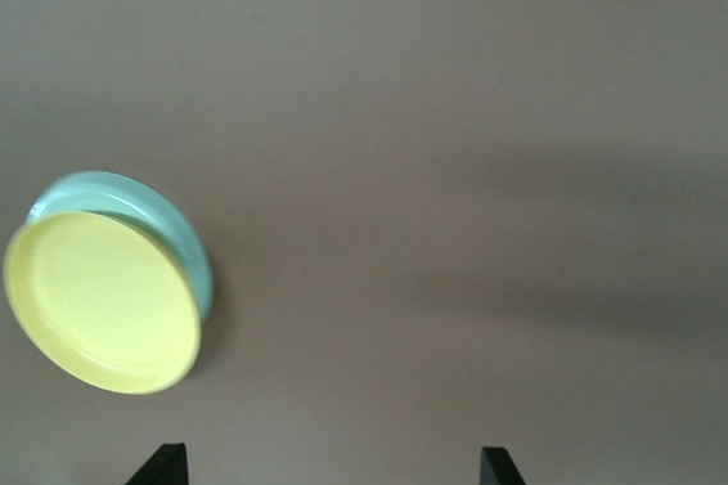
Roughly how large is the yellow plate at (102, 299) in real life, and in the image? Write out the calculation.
Actual span ≈ 18.3 cm
Opposite edges: (7, 253), (197, 348)
Span in pixels = √((197 − 7)² + (348 − 253)²) = 212 px
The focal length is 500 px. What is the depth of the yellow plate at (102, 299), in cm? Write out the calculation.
Depth = focal length × actual span ÷ span in pixels = 500 × 18.3 ÷ 212 = 43.2 cm
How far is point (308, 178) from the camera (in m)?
0.406
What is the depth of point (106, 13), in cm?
38.0
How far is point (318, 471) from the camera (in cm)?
53.5
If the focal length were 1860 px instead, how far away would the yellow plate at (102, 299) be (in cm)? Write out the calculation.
Depth = focal length × actual span ÷ span in pixels = 1860 × 18.3 ÷ 212 = 160.6 cm
